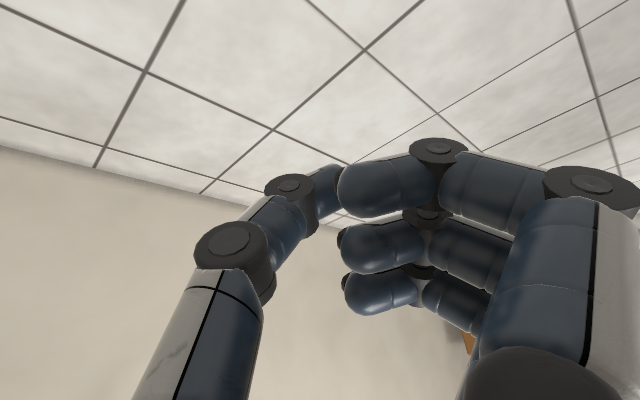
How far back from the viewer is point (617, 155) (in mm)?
1129

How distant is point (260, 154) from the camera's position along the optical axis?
88.2cm

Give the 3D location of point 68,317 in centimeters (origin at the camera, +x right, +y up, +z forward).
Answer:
(-56.8, -26.5, 70.2)

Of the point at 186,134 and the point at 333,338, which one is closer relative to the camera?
the point at 186,134

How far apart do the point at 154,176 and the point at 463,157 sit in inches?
39.34

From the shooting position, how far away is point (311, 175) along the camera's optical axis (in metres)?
0.124

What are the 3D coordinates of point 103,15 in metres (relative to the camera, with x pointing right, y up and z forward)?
(-0.344, 0.293, 0.493)

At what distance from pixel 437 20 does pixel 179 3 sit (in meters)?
0.441

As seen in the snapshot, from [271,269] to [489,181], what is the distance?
67mm

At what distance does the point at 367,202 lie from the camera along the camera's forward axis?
81mm

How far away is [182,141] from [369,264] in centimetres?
80.8

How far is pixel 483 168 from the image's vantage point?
0.077m

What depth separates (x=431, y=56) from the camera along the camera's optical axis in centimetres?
63.6

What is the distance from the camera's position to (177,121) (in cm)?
72.7

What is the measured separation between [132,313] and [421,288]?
889mm

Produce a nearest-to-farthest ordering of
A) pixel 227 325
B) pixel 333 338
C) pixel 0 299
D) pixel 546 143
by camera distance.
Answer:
pixel 227 325
pixel 0 299
pixel 546 143
pixel 333 338

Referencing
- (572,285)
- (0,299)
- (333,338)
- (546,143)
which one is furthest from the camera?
(333,338)

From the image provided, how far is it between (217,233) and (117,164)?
0.926m

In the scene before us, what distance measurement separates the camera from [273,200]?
110 mm

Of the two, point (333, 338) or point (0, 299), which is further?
point (333, 338)

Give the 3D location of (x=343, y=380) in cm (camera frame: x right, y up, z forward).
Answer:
(8.9, -68.3, 117.6)

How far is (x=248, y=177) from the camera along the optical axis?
3.246ft

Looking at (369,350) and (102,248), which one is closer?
(102,248)
